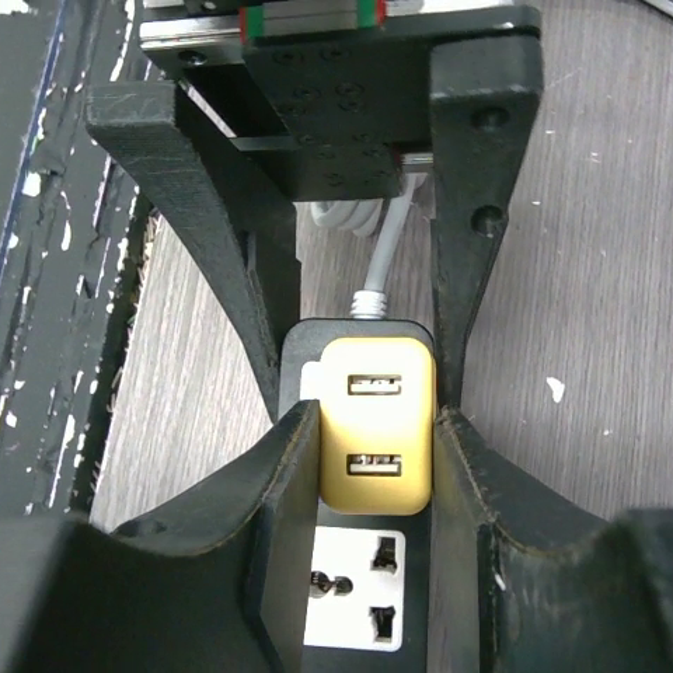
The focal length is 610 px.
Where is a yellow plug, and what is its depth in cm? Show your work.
Pixel: (375, 370)
Edges: (377, 338), (377, 513)
Size in pixels = 513 - 338 = 175 px
True size: about 3.9 cm
Distance = focal length * true size / size in pixels = 610 * 3.9 / 175 = 13.6 cm
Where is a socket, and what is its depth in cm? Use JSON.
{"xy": [358, 554], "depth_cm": 17.7}
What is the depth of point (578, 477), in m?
0.250
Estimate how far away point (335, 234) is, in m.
0.276
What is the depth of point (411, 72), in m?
0.129
